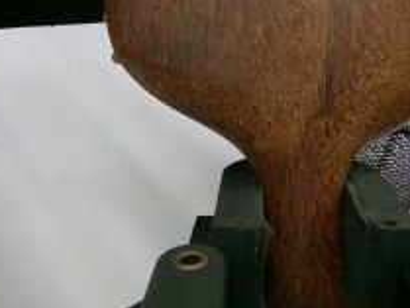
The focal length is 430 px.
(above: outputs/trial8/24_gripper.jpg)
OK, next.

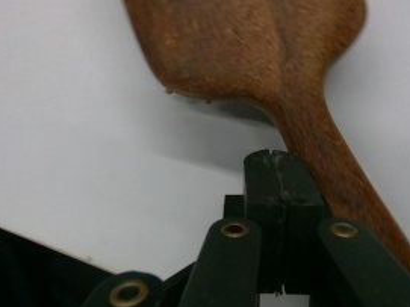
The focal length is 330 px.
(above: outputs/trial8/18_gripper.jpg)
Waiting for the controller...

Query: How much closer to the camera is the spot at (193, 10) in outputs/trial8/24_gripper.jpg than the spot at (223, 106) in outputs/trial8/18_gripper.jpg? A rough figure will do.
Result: 56 millimeters.
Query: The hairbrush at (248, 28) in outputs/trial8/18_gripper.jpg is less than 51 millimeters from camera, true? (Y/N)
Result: N.
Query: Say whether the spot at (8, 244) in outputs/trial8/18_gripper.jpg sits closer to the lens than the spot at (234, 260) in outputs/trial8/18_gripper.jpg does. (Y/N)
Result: N.
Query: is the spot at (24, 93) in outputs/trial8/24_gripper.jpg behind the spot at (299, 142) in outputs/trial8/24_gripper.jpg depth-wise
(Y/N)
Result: Y.
